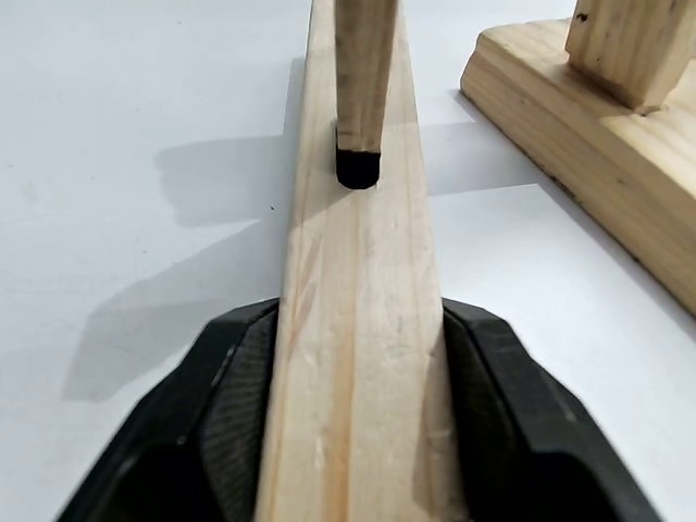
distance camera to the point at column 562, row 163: 12cm
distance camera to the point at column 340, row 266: 9cm
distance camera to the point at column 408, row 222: 9cm
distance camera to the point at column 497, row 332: 7cm
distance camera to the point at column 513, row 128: 14cm
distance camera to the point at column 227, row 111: 14cm
